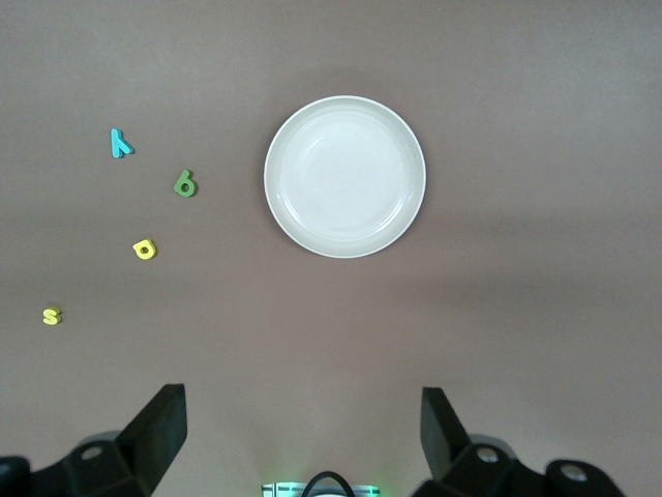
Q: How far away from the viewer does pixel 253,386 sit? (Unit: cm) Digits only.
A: 60.7
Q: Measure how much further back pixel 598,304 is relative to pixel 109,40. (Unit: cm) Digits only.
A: 9.0
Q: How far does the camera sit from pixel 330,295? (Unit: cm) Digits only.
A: 56.1
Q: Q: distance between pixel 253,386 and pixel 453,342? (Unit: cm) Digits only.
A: 30.5
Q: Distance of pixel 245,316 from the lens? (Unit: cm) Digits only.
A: 57.3
